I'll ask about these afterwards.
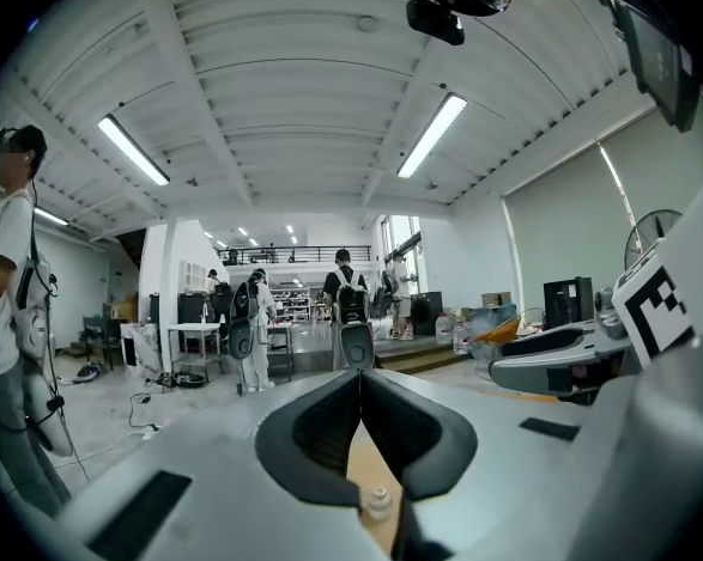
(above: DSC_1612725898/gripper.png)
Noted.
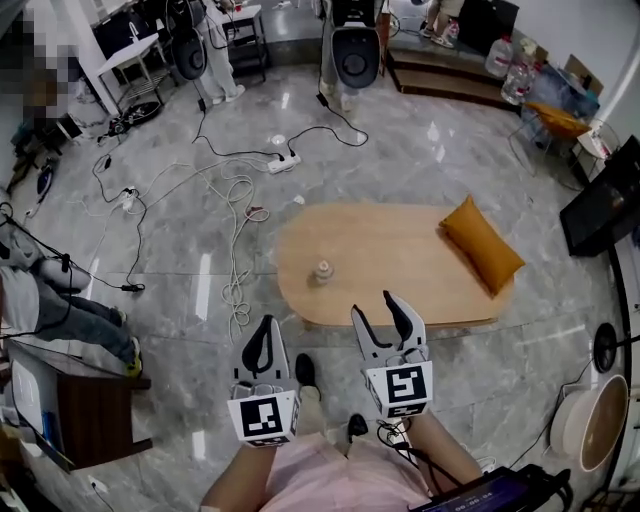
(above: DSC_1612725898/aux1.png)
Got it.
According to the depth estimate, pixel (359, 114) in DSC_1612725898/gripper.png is 1.38 metres from the camera.
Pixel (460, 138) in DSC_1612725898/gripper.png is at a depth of 1.58 metres.
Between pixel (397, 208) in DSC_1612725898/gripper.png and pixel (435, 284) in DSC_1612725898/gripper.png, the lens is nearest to pixel (397, 208) in DSC_1612725898/gripper.png.
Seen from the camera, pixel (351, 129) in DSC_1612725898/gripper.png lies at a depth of 1.58 metres.
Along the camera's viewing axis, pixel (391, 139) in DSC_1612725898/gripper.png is 1.63 metres out.
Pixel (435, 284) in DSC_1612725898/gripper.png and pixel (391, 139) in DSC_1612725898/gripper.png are 3.26 metres apart.
